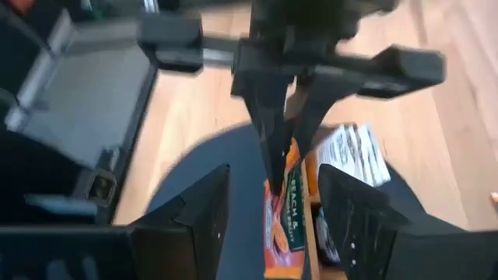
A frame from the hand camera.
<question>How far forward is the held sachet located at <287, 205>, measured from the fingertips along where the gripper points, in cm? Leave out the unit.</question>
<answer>3.8</answer>
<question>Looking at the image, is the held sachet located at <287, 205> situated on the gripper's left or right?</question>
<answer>right</answer>
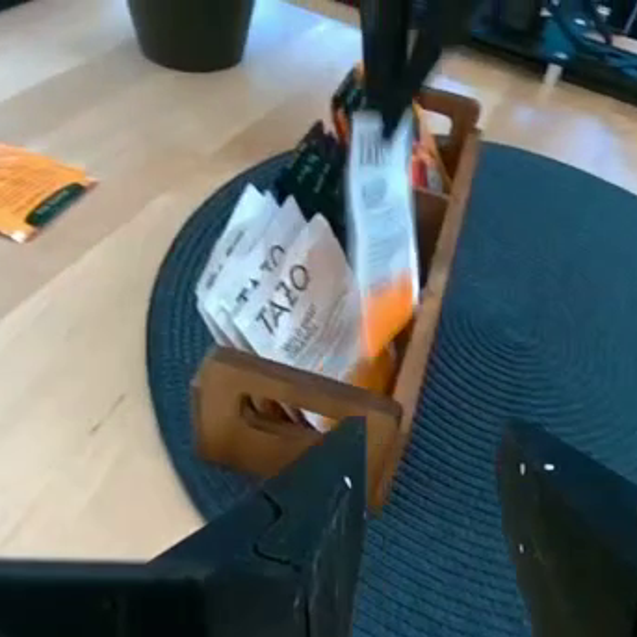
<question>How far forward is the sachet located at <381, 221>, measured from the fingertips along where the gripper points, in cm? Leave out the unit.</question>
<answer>12.6</answer>
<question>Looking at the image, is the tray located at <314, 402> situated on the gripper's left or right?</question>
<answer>left</answer>
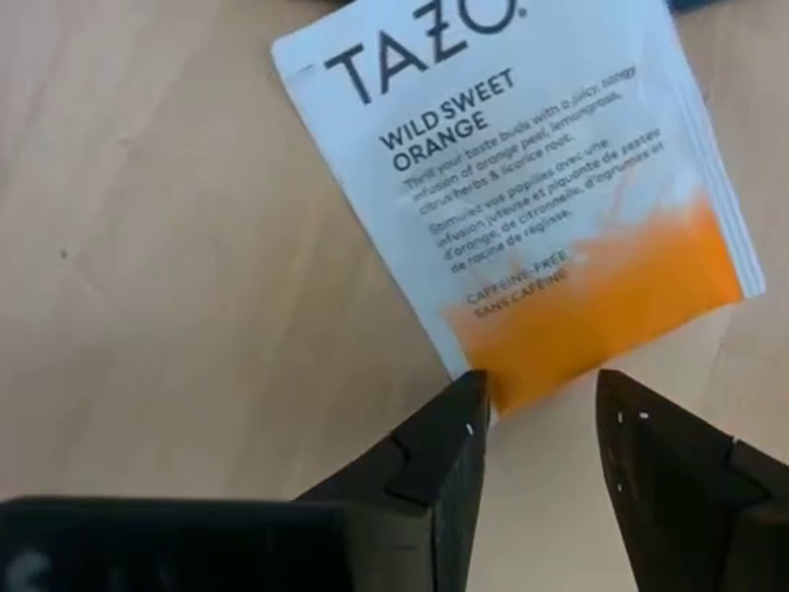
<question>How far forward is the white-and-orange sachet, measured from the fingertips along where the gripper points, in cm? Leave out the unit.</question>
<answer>0.5</answer>
